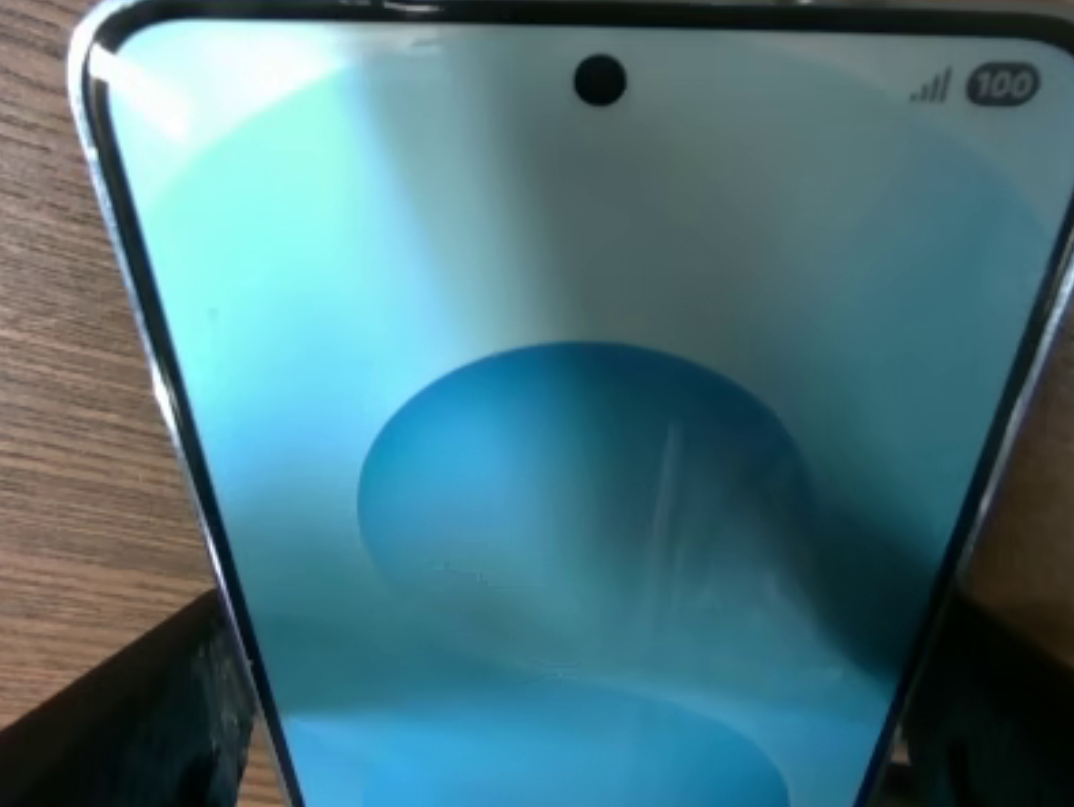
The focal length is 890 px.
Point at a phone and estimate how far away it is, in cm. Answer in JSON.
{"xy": [601, 254], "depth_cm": 6.5}
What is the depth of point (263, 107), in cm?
6.0
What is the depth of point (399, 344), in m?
0.069
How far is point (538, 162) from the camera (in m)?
0.062
